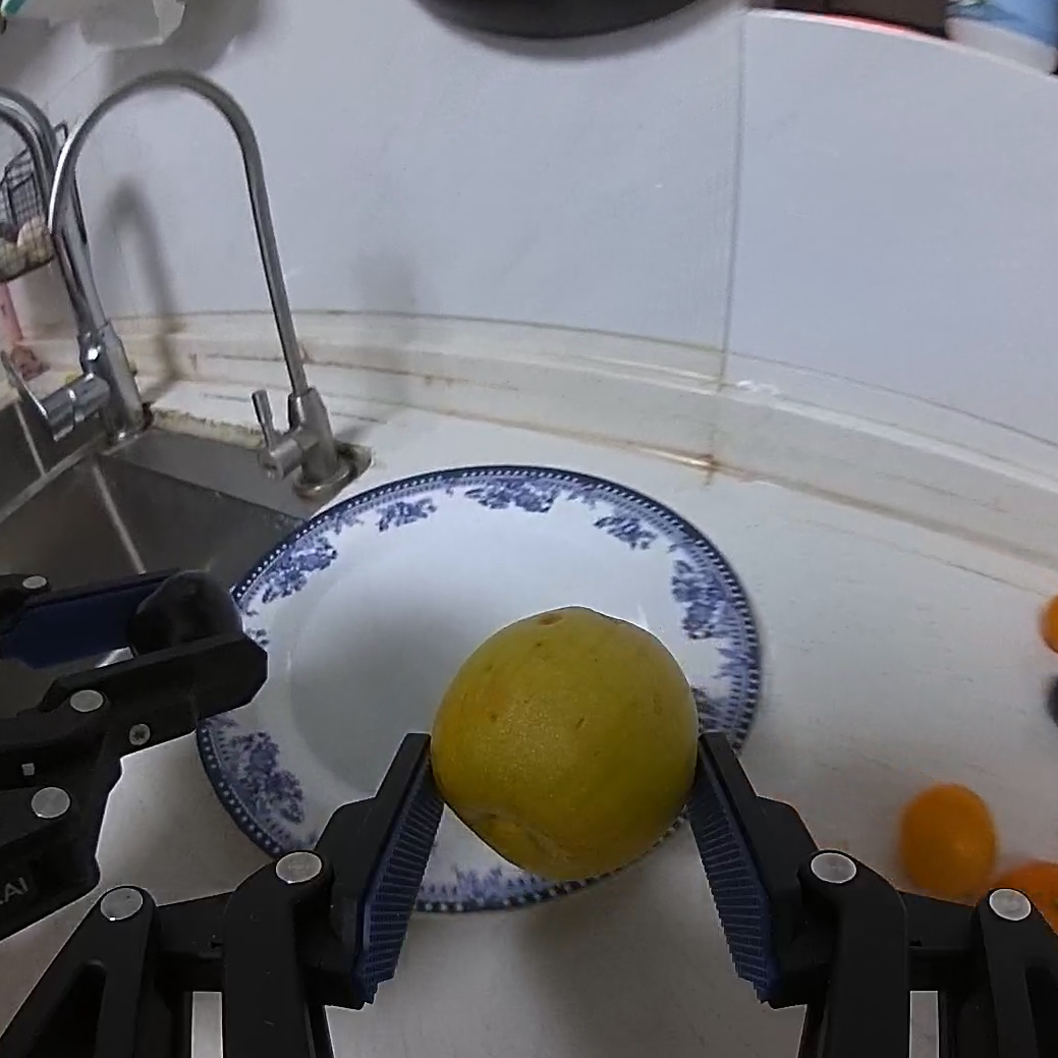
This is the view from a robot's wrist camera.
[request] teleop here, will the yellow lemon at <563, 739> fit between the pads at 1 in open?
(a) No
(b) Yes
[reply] a
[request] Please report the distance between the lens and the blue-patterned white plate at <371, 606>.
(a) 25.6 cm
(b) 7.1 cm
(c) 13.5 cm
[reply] a
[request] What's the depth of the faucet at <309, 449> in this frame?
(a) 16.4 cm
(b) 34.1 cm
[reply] b
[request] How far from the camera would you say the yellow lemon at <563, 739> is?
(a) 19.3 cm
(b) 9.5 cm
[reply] b
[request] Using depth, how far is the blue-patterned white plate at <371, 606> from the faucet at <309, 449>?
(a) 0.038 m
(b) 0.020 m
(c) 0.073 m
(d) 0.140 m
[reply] d
